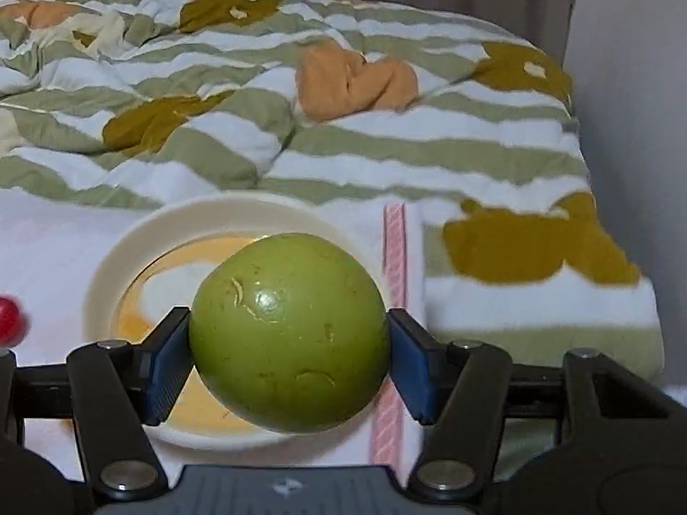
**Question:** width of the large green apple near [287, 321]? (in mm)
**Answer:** Around 46 mm, I'd say.

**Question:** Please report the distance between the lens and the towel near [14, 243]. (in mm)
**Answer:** Close to 412 mm.

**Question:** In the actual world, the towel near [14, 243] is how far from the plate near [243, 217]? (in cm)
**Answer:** Around 19.7 cm, point to point.

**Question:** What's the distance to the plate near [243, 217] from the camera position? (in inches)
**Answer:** Around 16.0 in.

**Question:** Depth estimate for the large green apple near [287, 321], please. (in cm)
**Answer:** About 11.4 cm from the camera.

